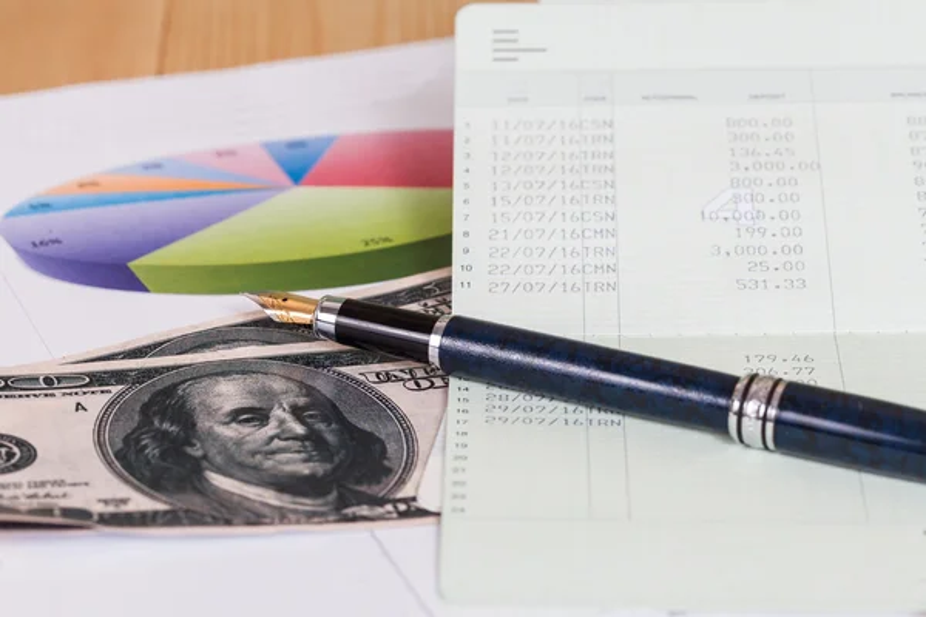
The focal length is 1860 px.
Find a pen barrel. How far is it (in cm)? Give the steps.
Location: (585, 372)
Opposite edges: (440, 341), (727, 406)
Apparent size = √((727 − 440)² + (406 − 341)²) = 294 px
Actual size ≈ 4.7 cm
Distance from the camera = focal length × actual size ÷ apparent size = 1860 × 4.7 ÷ 294 = 29.7 cm
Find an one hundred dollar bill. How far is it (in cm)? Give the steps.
Location: (266, 327)
Opposite edges: (16, 367), (451, 287)
Apparent size = √((451 − 16)² + (367 − 287)²) = 442 px
Actual size ≈ 7.8 cm
Distance from the camera = focal length × actual size ÷ apparent size = 1860 × 7.8 ÷ 442 = 32.8 cm
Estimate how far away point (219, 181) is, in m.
0.363
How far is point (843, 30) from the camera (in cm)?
33.4
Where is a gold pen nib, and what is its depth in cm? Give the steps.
Location: (286, 306)
Opposite edges: (243, 295), (314, 313)
Apparent size = √((314 − 243)² + (313 − 295)²) = 73 px
Actual size ≈ 1.3 cm
Distance from the camera = focal length × actual size ÷ apparent size = 1860 × 1.3 ÷ 73 = 33.1 cm
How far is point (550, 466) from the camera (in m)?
0.292
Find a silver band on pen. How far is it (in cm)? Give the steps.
Location: (755, 411)
Opposite edges: (749, 446), (761, 375)
Apparent size = √((761 − 749)² + (446 − 375)²) = 72 px
Actual size ≈ 1.1 cm
Distance from the camera = focal length × actual size ÷ apparent size = 1860 × 1.1 ÷ 72 = 28.4 cm
